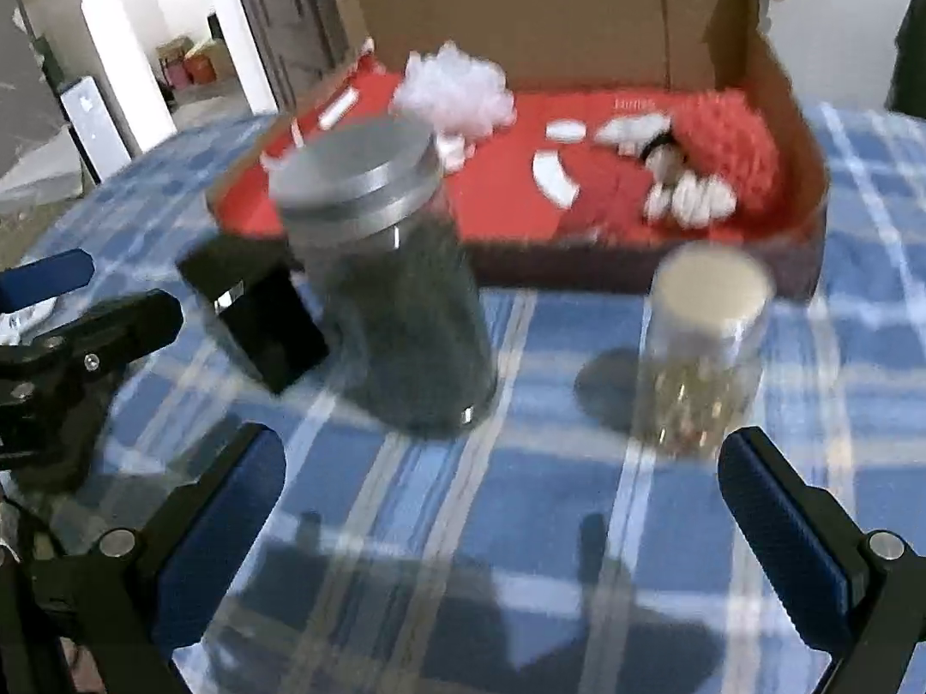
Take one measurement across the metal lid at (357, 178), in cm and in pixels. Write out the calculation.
Physical size ≈ 5.0 cm
Edge pixels: (279, 210), (435, 148)
Size in pixels = sqrt((435 - 279)^2 + (210 - 148)^2) = 168 px
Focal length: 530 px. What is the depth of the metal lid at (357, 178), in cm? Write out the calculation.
Depth = focal length * physical size / size in pixels = 530 * 5.0 / 168 = 15.8 cm
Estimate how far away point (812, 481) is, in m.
0.170
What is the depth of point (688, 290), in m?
0.158
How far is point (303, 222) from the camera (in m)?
0.149
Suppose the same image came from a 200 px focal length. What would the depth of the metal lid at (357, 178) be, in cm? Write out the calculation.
Depth = focal length * physical size / size in pixels = 200 * 5.0 / 168 = 6.0 cm
